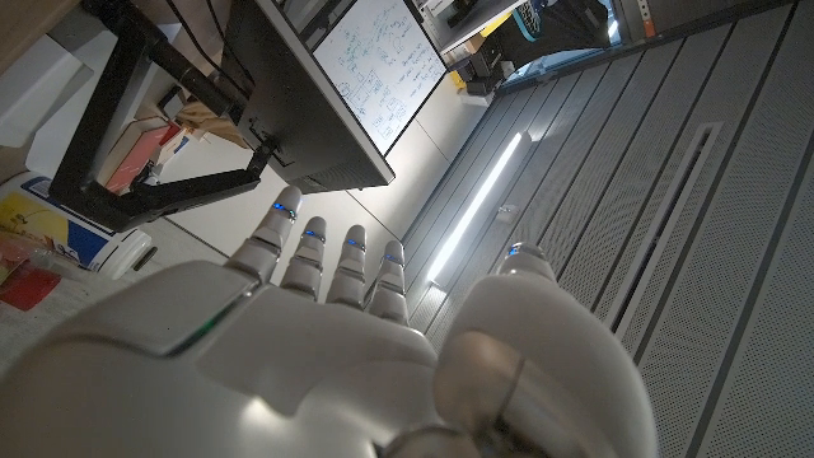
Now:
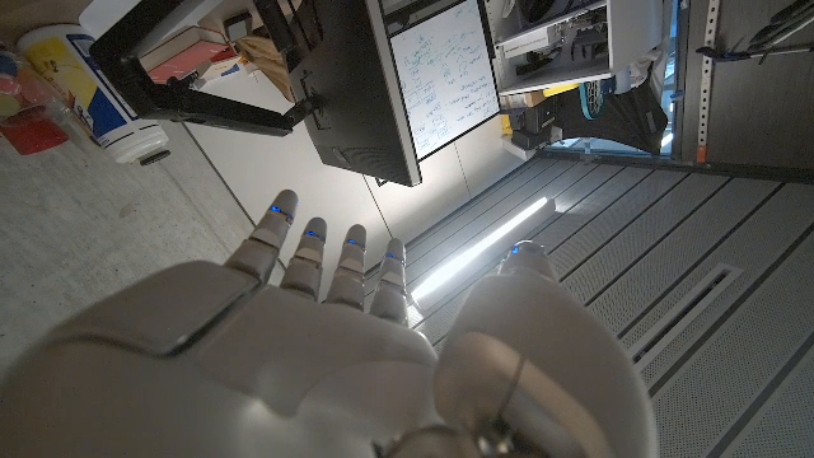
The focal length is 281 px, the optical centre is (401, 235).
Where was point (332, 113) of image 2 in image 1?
[290, 148]
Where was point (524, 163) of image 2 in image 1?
[488, 108]
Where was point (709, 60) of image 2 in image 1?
out of view
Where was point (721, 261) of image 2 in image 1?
[701, 121]
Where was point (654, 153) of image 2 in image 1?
[605, 46]
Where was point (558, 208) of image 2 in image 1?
[534, 137]
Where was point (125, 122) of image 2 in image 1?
[106, 241]
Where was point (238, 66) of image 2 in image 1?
[187, 137]
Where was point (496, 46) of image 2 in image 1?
[421, 9]
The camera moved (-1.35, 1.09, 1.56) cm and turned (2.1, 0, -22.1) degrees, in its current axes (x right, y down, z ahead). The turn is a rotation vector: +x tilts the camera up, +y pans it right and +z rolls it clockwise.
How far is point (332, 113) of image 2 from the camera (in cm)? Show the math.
Match in image 1: (290, 148)
Lens distortion: small, but non-square pixels can throw off triangulation
Depth ≈ 66.6 cm
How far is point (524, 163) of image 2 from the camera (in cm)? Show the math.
Match in image 1: (488, 108)
Lens distortion: small, but non-square pixels can throw off triangulation
Depth ≈ 282.7 cm
